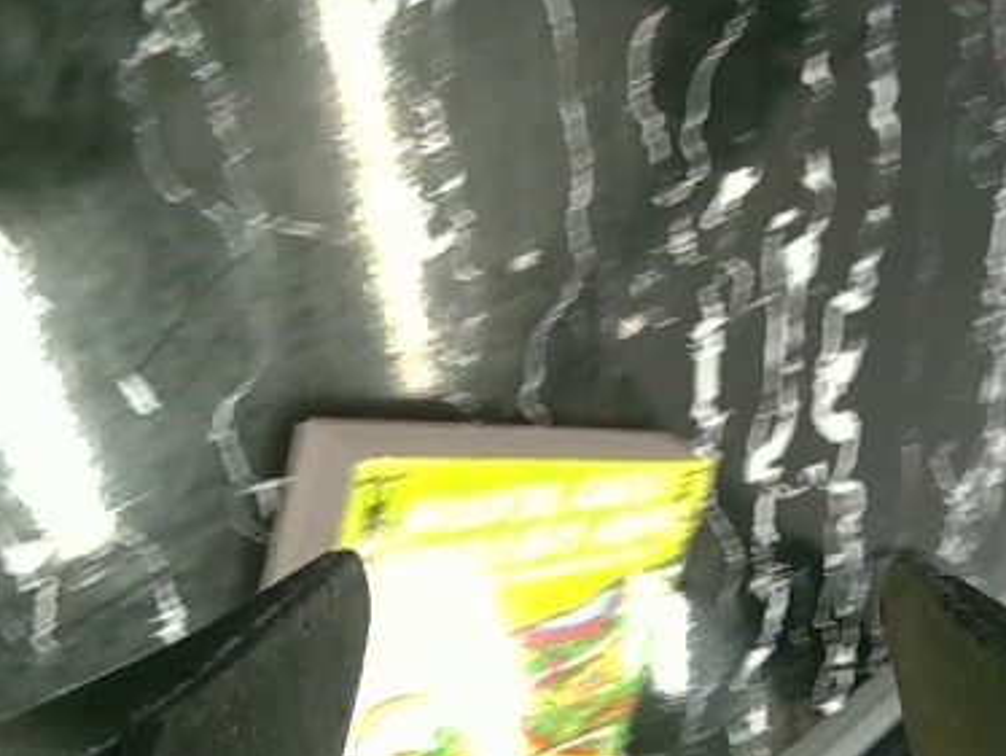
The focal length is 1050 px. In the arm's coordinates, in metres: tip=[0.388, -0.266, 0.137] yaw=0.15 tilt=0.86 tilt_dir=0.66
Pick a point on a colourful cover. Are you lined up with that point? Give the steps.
Colourful cover: at (520, 574)
Going straight down, the gripper lands at: (229, 331)
Error right in the picture: about 0.057 m
Error up in the picture: about -0.079 m
Picture right, in the arm's axes = (cos(yaw), sin(yaw)) = (cos(0.15), sin(0.15)) = (0.989, 0.149)
Picture up, in the arm's axes = (-sin(yaw), cos(yaw)) = (-0.149, 0.989)
Move = error right * picture right + error up * picture up = 0.057 * (0.989, 0.149) + (-0.079) * (-0.149, 0.989) = (0.068, -0.070) m
Goal = tip + move = (0.388, -0.266) + (0.068, -0.070) = (0.456, -0.336) m
Length of the move = sqrt(0.068^2 + (-0.070)^2) = 0.098 m
Lined up (within 0.02 m)? 0.098 >= 0.02, so no
